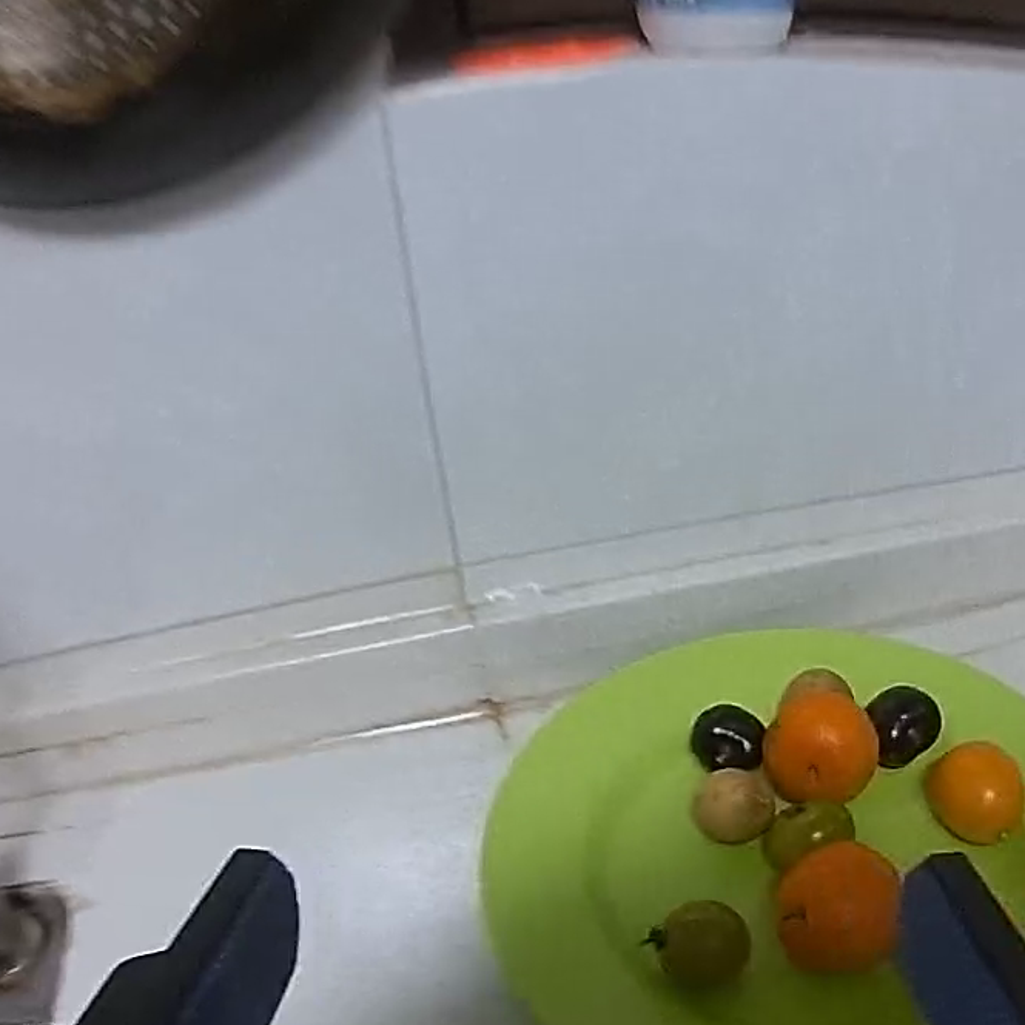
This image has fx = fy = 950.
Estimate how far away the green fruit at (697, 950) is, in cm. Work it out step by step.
Actual size ≈ 2.8 cm
Opposite edges: (668, 978), (737, 914)
Size in pixels = sqrt((737 - 668)^2 + (978 - 914)^2) = 94 px
Distance from the camera = focal length * actual size / size in pixels = 950 * 2.8 / 94 = 28.3 cm
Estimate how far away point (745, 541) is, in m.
0.39
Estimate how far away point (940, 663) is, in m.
0.36
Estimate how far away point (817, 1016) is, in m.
0.26
